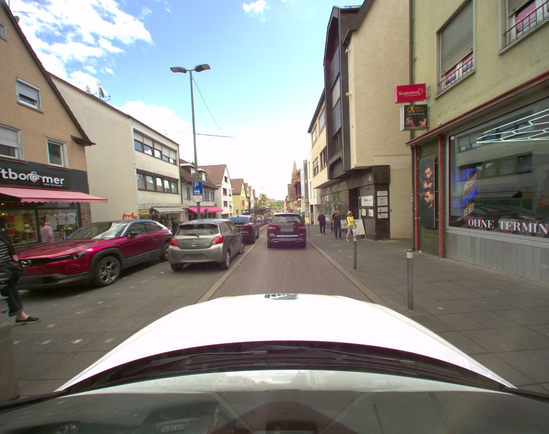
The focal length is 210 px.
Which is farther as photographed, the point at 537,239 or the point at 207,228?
the point at 207,228

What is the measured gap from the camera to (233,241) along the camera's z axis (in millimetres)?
6673

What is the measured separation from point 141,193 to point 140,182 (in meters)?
1.34

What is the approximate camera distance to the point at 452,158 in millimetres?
5712

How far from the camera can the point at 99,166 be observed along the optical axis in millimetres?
17567

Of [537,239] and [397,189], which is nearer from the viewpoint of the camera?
[537,239]

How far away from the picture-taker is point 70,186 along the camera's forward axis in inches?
475

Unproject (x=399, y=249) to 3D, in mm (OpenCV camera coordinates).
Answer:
(4476, 1233, 7563)

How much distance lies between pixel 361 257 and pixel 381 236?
419 cm

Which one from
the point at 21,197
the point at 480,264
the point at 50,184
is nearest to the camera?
the point at 480,264

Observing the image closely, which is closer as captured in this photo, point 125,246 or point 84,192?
point 125,246

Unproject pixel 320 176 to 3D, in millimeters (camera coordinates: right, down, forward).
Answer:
(3865, -3569, 18916)

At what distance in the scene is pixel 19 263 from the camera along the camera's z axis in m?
2.89

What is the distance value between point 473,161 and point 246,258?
27.1ft

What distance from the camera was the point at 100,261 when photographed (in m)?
4.69

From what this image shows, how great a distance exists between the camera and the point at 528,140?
259 inches

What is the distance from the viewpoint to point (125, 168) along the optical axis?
1750cm

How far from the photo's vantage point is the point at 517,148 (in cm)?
666

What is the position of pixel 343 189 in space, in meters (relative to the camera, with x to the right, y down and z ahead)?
(4.65, -1.82, 14.75)

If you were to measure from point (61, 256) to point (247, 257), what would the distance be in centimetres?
478

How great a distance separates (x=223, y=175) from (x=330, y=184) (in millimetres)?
30040

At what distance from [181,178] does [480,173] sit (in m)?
26.9

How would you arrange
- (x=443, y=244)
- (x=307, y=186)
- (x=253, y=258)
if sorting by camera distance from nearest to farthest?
(x=443, y=244), (x=253, y=258), (x=307, y=186)
